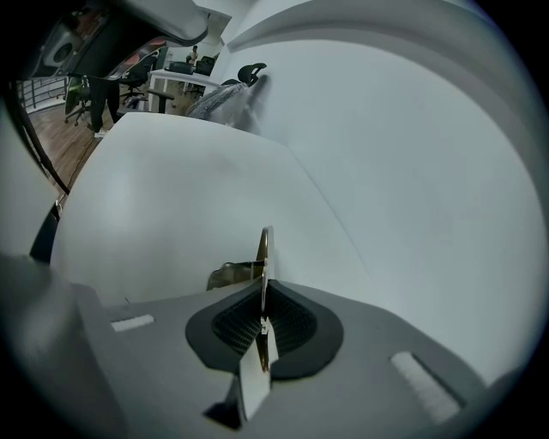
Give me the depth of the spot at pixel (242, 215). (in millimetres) 232 millimetres
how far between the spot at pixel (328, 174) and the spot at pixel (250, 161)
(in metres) 0.275 metres
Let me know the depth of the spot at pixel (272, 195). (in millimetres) 305 millimetres
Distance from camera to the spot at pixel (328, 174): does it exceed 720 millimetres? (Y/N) N
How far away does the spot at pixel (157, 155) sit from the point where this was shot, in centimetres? 20.0 centimetres
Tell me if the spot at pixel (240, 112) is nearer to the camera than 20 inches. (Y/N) N
